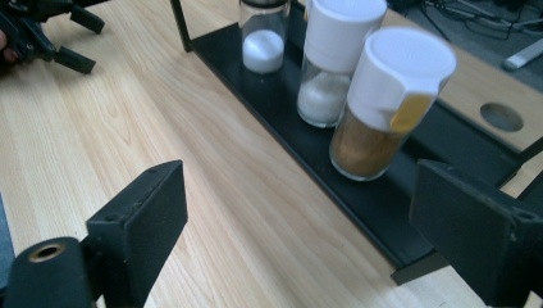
Quick one: tapping the white-capped jar at (263, 13) to move it farther from the brown spice jar at (364, 146). left or right side, as seen in the image? Format: JSON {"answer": "right"}
If the white-capped jar at (263, 13) and the white-lidded jar at (406, 67) swapped places, would the white-capped jar at (263, 13) end up farther right in the picture? Format: JSON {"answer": "yes"}
Were both items moved onto the same ray from the camera without changing their distances, which would be the occluded one, the white-capped jar at (263, 13) or the white-lidded jar at (406, 67)? Format: JSON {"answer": "the white-capped jar"}
To get the white-lidded jar at (406, 67) out of the picture by the longest sideways route, do I slide it right or left? Format: JSON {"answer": "left"}
From the camera's own point of view, is the brown spice jar at (364, 146) toward its left or right? Format: JSON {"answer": "right"}
